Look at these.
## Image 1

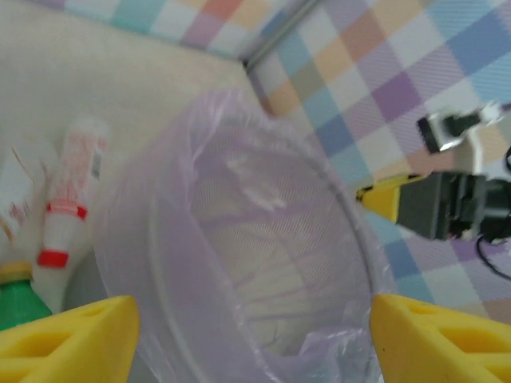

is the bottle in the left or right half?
Left

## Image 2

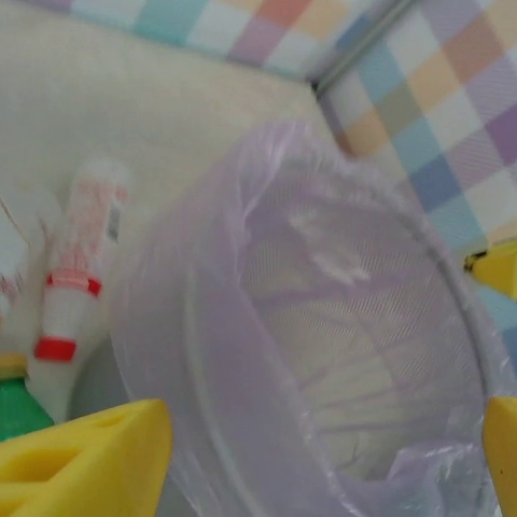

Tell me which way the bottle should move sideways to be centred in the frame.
Right

